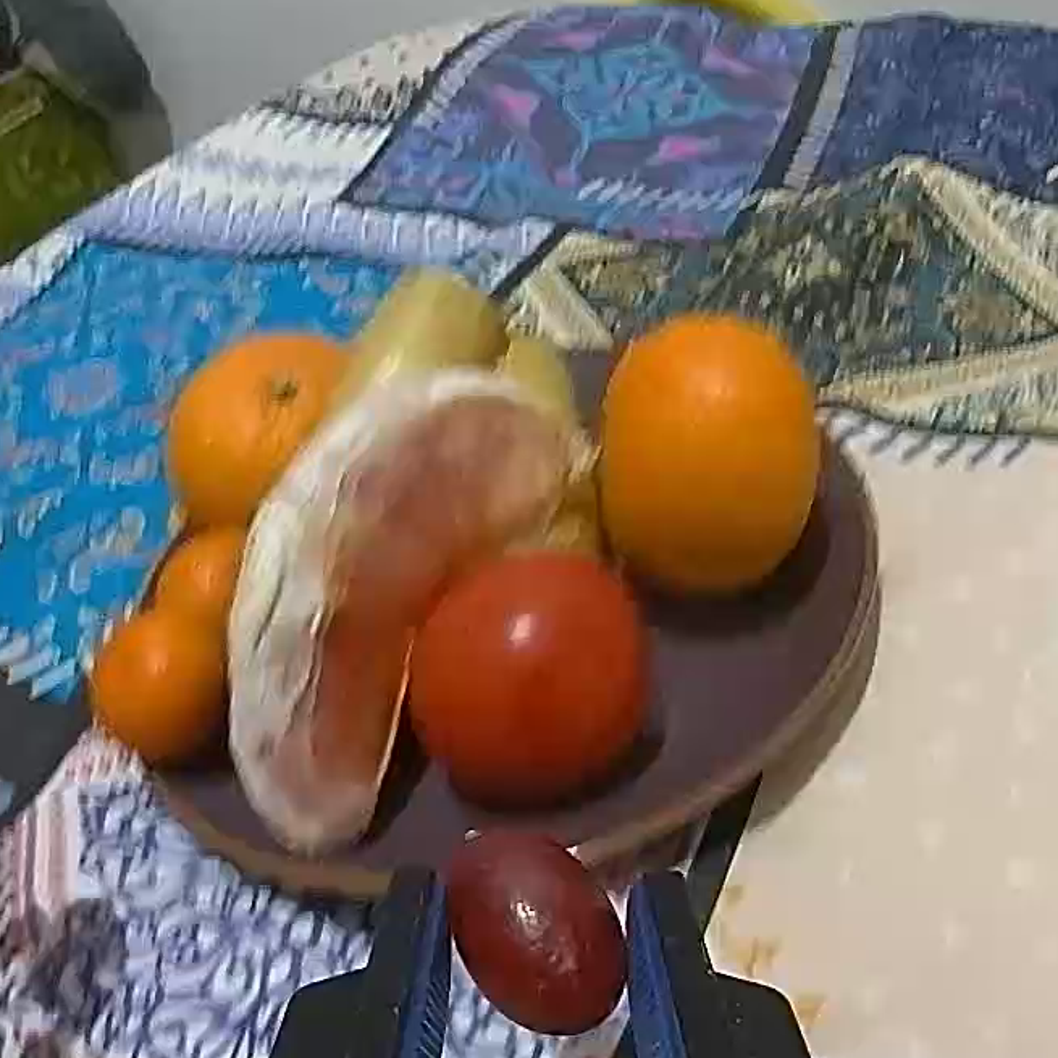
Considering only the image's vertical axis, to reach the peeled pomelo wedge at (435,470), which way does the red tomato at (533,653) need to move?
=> up
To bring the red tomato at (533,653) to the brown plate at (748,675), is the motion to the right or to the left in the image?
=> right
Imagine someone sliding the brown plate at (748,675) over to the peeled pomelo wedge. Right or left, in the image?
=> left
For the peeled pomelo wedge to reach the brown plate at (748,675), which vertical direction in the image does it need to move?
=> down
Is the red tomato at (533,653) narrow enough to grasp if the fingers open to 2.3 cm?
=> no
